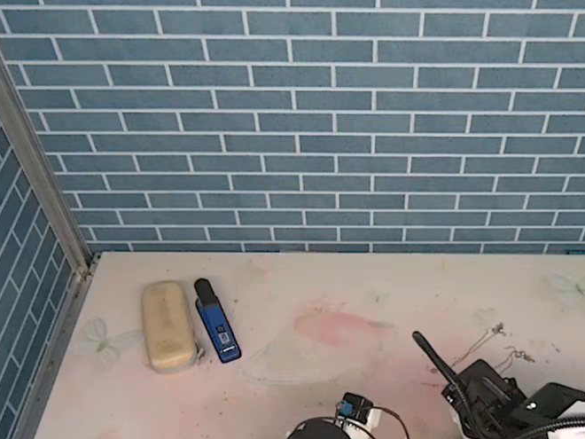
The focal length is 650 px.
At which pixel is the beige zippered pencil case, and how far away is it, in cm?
(168, 332), 107.6 cm
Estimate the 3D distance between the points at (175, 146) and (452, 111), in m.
0.459
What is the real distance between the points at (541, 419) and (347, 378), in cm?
46.9
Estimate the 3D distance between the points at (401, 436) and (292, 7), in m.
0.607
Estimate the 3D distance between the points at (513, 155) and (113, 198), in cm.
70.7
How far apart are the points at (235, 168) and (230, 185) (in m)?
0.040
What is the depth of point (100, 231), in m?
1.231
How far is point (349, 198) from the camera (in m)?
1.171
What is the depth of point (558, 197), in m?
1.172
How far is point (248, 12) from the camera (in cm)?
91.7
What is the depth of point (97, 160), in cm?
110.6
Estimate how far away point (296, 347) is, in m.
1.104
